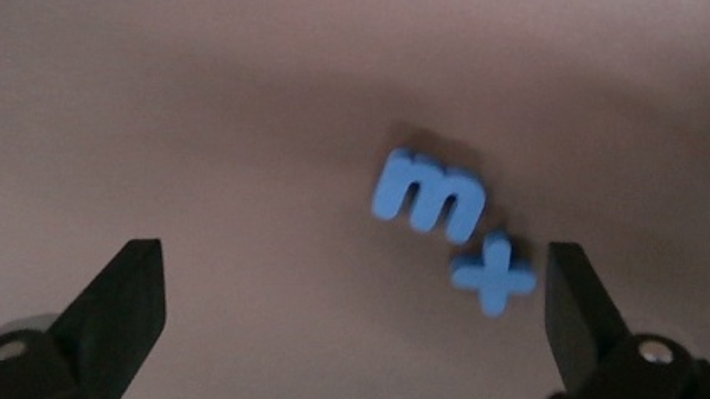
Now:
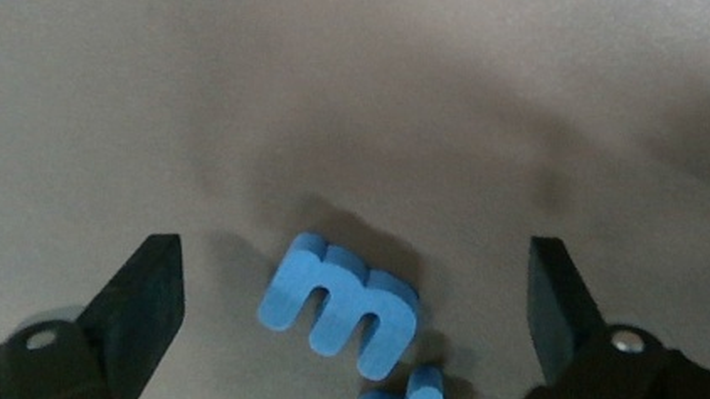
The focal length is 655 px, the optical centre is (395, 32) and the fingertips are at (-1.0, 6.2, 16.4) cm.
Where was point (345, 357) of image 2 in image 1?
[438, 230]
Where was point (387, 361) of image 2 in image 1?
[468, 228]
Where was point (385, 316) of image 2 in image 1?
[462, 194]
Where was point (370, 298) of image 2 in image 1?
[451, 184]
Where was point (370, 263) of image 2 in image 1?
[447, 162]
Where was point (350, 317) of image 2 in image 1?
[439, 199]
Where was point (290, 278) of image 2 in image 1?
[392, 179]
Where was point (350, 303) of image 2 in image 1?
[437, 190]
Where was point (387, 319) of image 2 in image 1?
[464, 196]
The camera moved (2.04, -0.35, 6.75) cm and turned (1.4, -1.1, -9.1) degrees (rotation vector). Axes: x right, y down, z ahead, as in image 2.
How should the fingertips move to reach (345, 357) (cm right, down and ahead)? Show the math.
In image 1: (438, 230)
Lens distortion: small
Corrected for the turn = (438, 230) rotated by (-1.4, 1.1, 9.1) degrees = (418, 253)
Shift in y = 253 - 357 = -104 px
Pixels from centre = 253 - 32 = 221 px
Depth = (focal length × move down - pixels from centre × move ahead) / shift = (655 × (-0.35) - 221 × 6.75) / (-104) = (-229.25 - 1491.75) / (-104) = -1721 / (-104) = 16.5 cm
Right of the camera = (x - centre x) × depth / focal length = (345 - 395) × 16.5 / 655 = -1.3 cm
Down from the camera = (y - centre y) × depth / focal length = (357 - 32) × 16.5 / 655 = 8.2 cm
From the fingertips = (right, down, depth) - fingertips = (-1.3, 8.2, 16.5) - (-1.0, 6.2, 16.4) = (-0.3, 2.0, 0.1) cm
Is that point where the fingertips would close? no
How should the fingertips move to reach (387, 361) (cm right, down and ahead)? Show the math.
In image 1: (468, 228)
Lens distortion: small
Corrected for the turn = (468, 228) rotated by (-1.4, 1.1, 9.1) degrees = (448, 256)
Shift in y = 256 - 361 = -105 px
Pixels from centre = 256 - 32 = 224 px
Depth = (focal length × move down - pixels from centre × move ahead) / shift = (655 × (-0.35) - 224 × 6.75) / (-105) = (-229.25 - 1512) / (-105) = -1741.25 / (-105) = 16.6 cm
Right of the camera = (x - centre x) × depth / focal length = (387 - 395) × 16.6 / 655 = -0.2 cm
Down from the camera = (y - centre y) × depth / focal length = (361 - 32) × 16.6 / 655 = 8.3 cm
From the fingertips = (right, down, depth) - fingertips = (-0.2, 8.3, 16.6) - (-1.0, 6.2, 16.4) = (0.8, 2.1, 0.2) cm
Is that point where the fingertips would close? no
